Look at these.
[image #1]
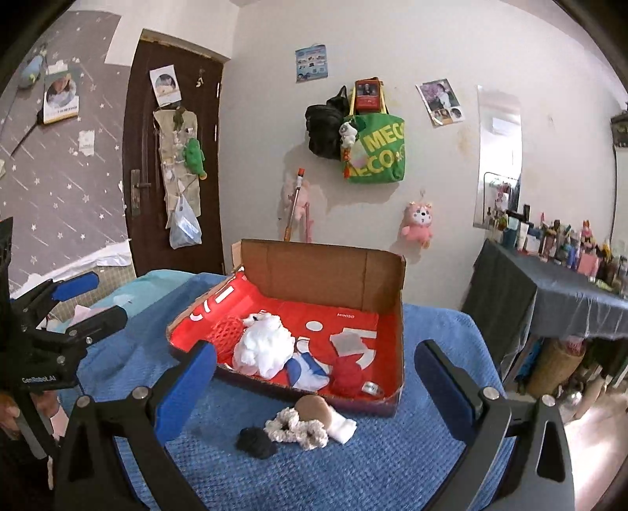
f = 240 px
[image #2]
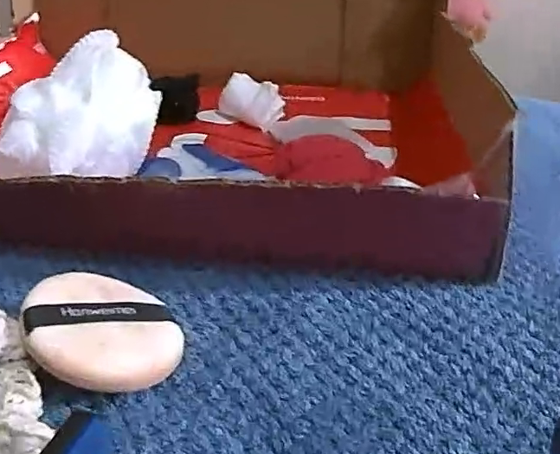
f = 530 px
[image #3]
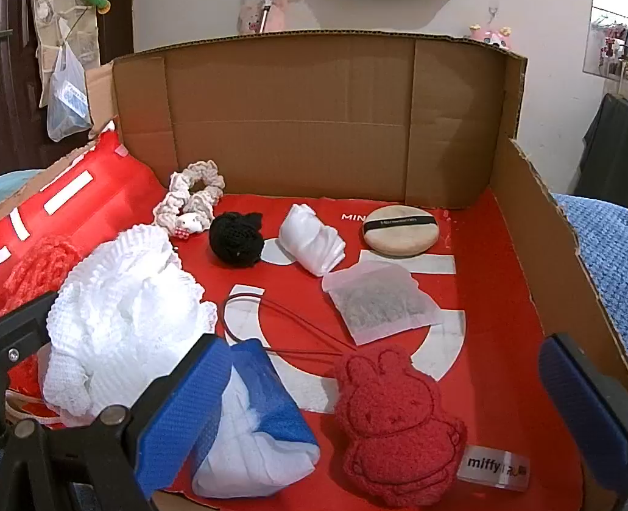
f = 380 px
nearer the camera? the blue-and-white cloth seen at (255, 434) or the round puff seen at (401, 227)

The blue-and-white cloth.

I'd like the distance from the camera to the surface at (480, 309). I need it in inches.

7.7 in.

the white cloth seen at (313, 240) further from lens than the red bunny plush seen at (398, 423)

Yes.

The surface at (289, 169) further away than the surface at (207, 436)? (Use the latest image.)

Yes.

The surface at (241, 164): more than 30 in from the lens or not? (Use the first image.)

Yes.

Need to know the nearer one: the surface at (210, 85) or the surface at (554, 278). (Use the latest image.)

The surface at (554, 278).

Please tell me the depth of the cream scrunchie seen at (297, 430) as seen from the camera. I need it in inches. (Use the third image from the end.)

9.0 in.

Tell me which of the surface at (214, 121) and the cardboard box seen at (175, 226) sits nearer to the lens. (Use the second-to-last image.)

The cardboard box seen at (175, 226).

